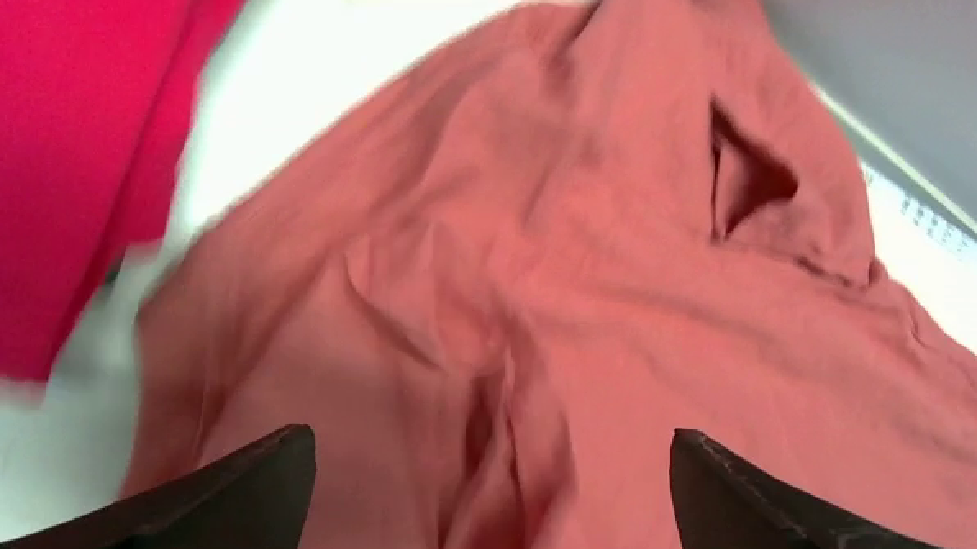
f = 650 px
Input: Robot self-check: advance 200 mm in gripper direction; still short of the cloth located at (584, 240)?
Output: nope
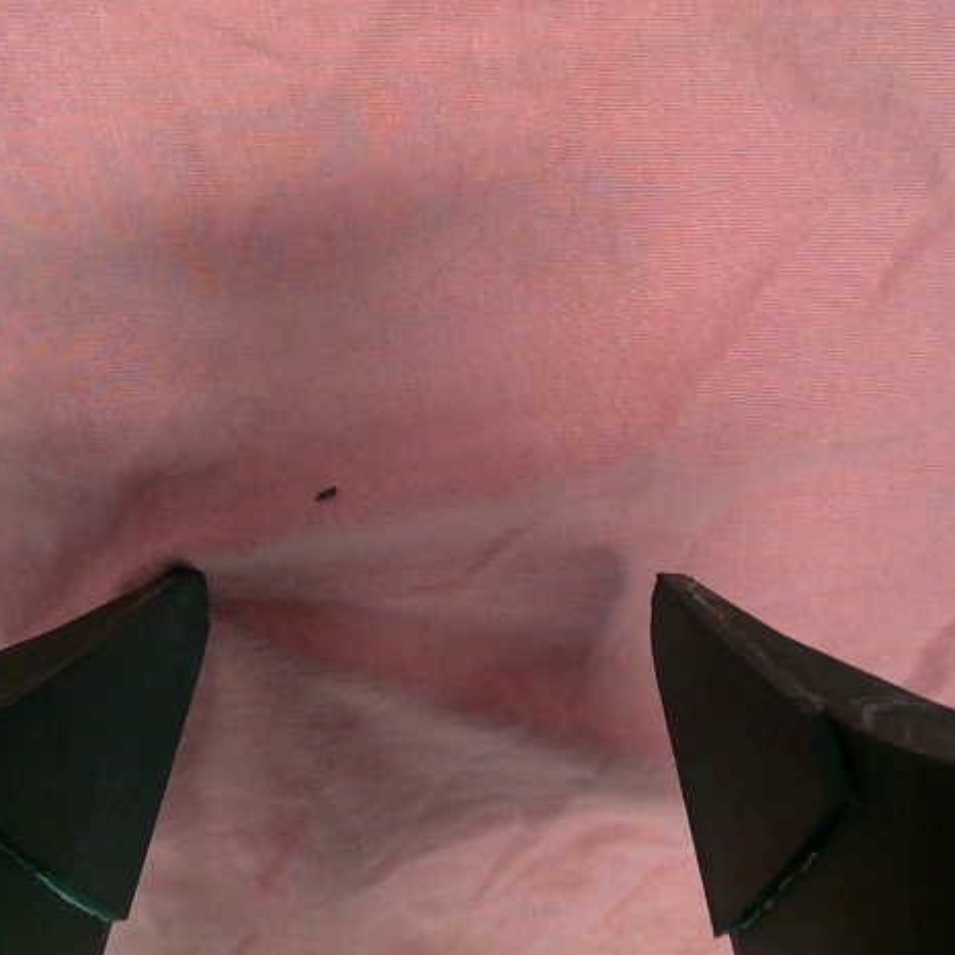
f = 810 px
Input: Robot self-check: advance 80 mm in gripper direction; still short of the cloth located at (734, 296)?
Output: nope
